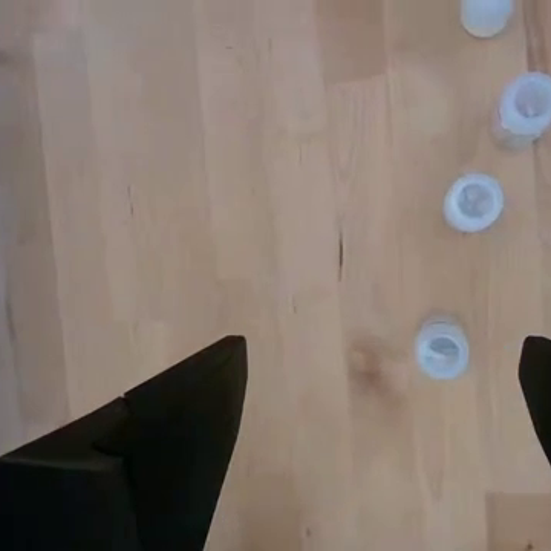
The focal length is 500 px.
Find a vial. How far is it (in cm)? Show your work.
Location: (531, 104)
Endpoints: (505, 88), (546, 129)
Apparent size = √((546 − 505)² + (129 − 88)²) = 58 px
True size ≈ 3.3 cm
Distance from the camera = focal length × true size ÷ apparent size = 500 × 3.3 ÷ 58 = 28.4 cm
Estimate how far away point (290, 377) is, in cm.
37.5
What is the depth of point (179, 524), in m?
0.079
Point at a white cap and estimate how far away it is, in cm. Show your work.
Location: (473, 199)
Endpoints: (444, 202), (502, 202)
Apparent size = 502 − 444 = 58 px
True size ≈ 3.3 cm
Distance from the camera = focal length × true size ÷ apparent size = 500 × 3.3 ÷ 58 = 28.4 cm
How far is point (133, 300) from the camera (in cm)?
39.5
